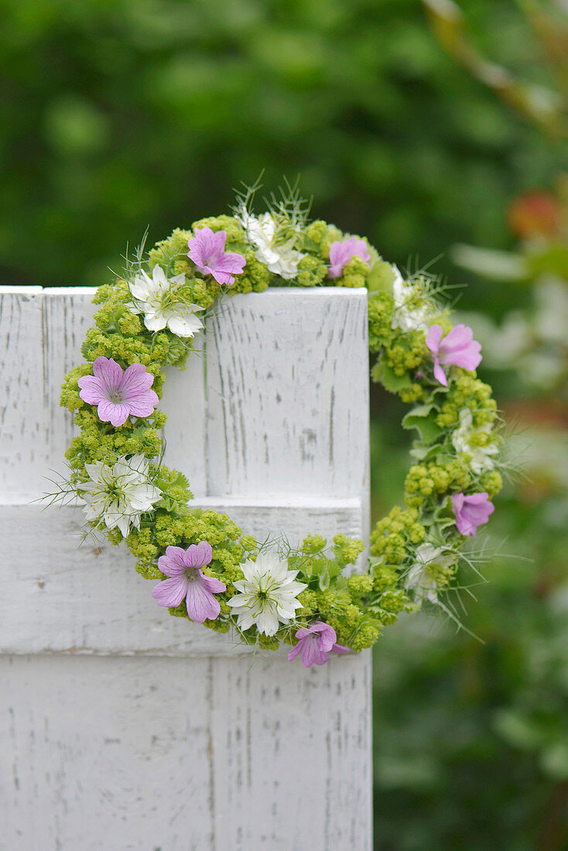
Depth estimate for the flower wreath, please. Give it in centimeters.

56.3 cm

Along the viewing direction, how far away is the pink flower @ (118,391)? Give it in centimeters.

56.4 cm

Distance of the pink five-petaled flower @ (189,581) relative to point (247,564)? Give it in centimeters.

2.8 cm

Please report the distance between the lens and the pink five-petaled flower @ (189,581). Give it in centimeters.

56.3 cm

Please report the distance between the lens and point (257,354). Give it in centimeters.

60.4 cm

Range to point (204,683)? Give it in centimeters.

63.0 cm

